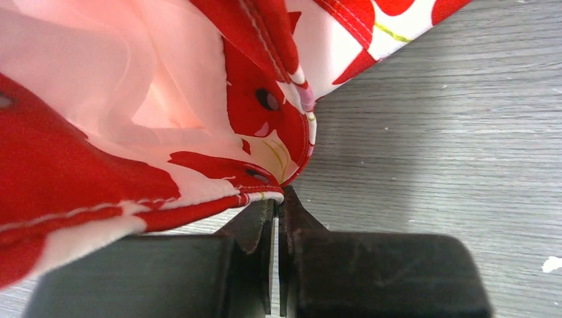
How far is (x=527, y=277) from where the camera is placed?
132 millimetres

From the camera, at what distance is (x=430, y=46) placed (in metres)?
0.137

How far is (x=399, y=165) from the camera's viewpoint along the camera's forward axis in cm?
14.4

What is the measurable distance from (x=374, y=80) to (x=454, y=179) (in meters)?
0.063

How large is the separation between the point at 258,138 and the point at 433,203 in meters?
0.093

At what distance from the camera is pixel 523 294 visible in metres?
0.132

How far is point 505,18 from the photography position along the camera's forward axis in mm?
128

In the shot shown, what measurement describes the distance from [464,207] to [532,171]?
0.032 metres

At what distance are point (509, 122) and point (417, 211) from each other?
0.058 m

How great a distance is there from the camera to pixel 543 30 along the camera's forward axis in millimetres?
125

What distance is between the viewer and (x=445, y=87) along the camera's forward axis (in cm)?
13.7

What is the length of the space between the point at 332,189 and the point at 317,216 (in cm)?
1.7

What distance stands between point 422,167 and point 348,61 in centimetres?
6.4

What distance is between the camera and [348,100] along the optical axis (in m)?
0.150

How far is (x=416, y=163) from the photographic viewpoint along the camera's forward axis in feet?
0.467

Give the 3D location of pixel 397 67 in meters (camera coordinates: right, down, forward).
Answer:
(0.059, -0.046, 0.142)

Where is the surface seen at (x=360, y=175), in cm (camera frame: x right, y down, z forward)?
(4.2, 0.8, 15.0)

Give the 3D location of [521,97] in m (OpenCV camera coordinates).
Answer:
(0.109, -0.029, 0.128)
